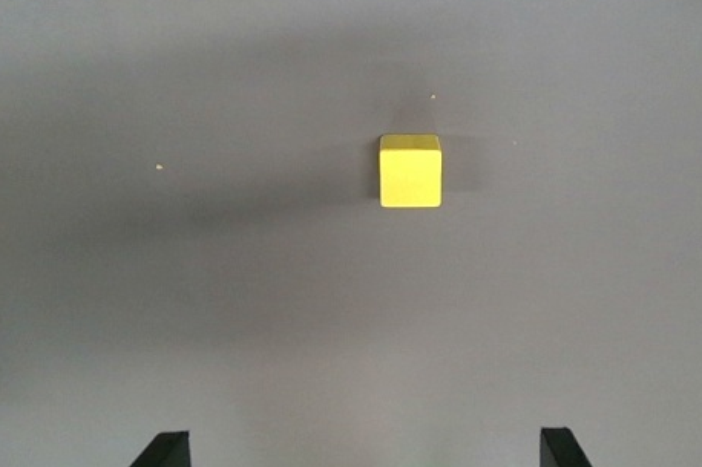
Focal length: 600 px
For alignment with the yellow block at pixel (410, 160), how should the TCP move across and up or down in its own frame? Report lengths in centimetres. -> right: 1.8 cm, up: 7.5 cm
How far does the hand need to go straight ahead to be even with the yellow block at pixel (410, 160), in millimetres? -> approx. 323 mm
